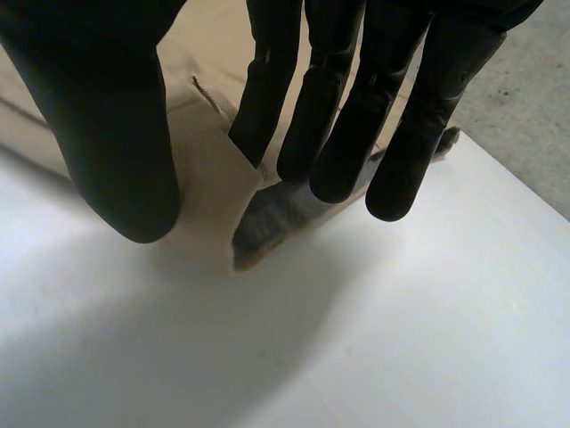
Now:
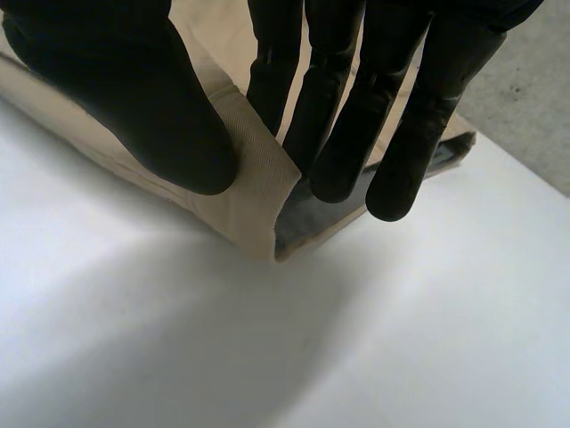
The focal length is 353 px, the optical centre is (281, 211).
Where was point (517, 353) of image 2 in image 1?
[495, 362]
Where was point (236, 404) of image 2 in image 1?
[191, 414]
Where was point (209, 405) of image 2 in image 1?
[160, 415]
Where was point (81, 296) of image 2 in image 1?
[21, 289]
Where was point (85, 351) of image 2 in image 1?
[19, 352]
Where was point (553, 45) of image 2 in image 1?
[542, 50]
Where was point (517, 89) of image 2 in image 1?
[506, 93]
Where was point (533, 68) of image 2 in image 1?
[521, 72]
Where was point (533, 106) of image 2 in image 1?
[520, 111]
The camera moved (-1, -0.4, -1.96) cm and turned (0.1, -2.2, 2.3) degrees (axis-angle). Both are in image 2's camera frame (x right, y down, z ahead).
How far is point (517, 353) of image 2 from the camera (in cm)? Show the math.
Same point in image 1: (495, 362)
Lens distortion: small
Without the rotation = (495, 362) rotated by (-0.1, 2.2, -2.3) degrees = (520, 357)
Parallax in y = 357 - 353 = 4 px, too small to triangulate
Depth by eye ≈ 30.7 cm
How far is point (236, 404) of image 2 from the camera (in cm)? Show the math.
Same point in image 1: (191, 414)
Lens distortion: small
Without the rotation = (191, 414) rotated by (-0.1, 2.2, -2.3) degrees = (213, 416)
Parallax in x = 213 - 236 = -23 px
Pixels from centre = 213 - 281 = -68 px
Depth = (focal length * move right - pixels from centre * move ahead) / parallax = (353 * (-1) - (-68) * (-1.96)) / (-23) = (-353 - 133.28) / (-23) = -486.28 / (-23) = 21.1 cm
